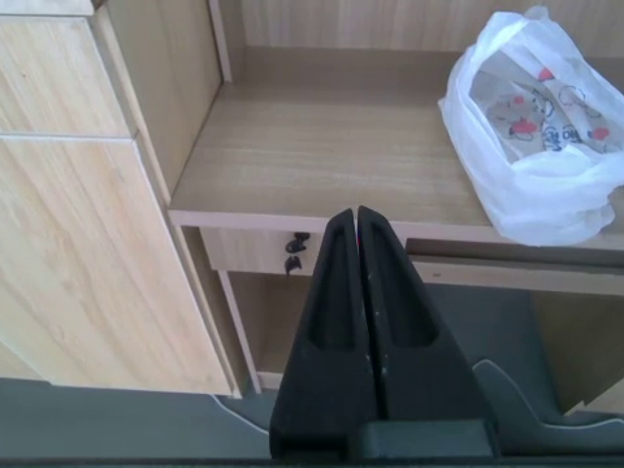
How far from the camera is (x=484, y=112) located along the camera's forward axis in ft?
2.313

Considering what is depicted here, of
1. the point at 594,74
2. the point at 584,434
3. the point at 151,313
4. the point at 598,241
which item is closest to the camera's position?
the point at 598,241

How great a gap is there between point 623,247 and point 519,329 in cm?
69.4

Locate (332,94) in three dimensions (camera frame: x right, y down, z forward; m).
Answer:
(0.036, -0.239, 0.734)

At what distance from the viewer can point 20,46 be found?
0.410 metres

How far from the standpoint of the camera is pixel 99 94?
442mm

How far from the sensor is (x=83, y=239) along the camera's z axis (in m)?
0.606

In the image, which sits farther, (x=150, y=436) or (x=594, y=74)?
(x=150, y=436)

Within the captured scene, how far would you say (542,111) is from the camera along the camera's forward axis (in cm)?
68.2

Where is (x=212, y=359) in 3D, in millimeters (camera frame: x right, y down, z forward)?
(-196, 250, 845)

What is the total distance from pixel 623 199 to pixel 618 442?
0.757m

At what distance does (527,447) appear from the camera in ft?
3.294

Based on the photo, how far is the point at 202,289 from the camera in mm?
691

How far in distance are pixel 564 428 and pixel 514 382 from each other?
5.73 inches

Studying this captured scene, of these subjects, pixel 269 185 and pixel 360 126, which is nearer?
pixel 269 185

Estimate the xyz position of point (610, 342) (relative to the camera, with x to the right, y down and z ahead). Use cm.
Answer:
(62.4, 22.7, 87.9)

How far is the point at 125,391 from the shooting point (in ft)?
3.390

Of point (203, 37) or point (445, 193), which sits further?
point (203, 37)

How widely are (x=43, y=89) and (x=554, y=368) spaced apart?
1208 millimetres

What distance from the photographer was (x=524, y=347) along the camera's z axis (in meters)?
1.143

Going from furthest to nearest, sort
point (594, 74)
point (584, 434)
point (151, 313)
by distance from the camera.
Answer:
1. point (584, 434)
2. point (151, 313)
3. point (594, 74)

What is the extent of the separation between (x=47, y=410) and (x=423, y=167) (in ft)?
3.327

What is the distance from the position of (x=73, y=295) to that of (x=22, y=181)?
24.5cm
